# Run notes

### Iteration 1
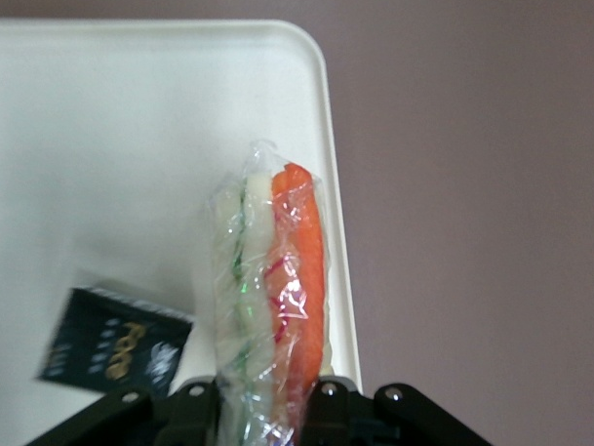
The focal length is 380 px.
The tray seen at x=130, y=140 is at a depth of 250 millimeters.
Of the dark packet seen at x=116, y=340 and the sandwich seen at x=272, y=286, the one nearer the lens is the sandwich.
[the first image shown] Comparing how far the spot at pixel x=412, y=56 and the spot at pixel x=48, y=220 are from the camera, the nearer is the spot at pixel x=48, y=220.

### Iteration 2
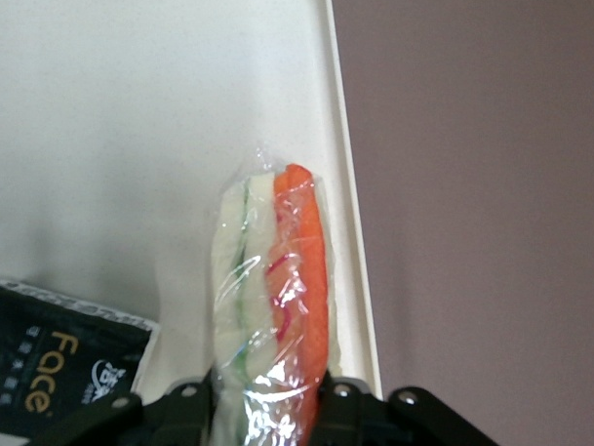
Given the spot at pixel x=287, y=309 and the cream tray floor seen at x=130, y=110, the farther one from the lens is the cream tray floor seen at x=130, y=110.
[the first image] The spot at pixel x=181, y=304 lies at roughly 250 millimeters from the camera.
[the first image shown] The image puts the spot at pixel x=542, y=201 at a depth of 308 millimeters.
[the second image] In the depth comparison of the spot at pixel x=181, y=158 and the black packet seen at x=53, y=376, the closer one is the black packet seen at x=53, y=376.
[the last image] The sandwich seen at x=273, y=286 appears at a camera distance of 135 millimeters.
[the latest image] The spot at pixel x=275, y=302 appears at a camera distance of 133 millimeters.
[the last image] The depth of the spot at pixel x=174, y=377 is 186 millimeters.
